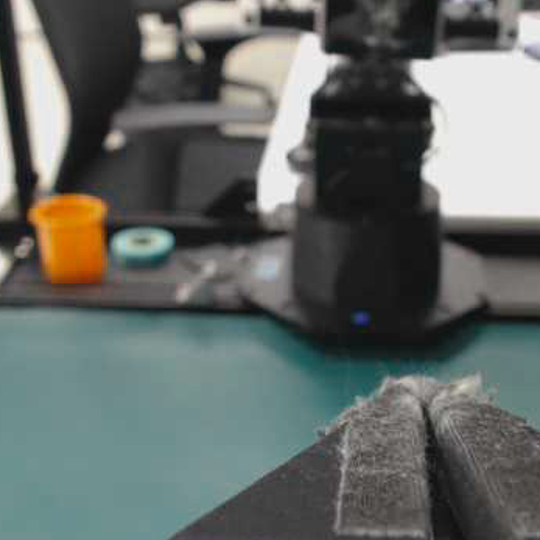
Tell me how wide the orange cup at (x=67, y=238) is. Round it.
0.05 meters.

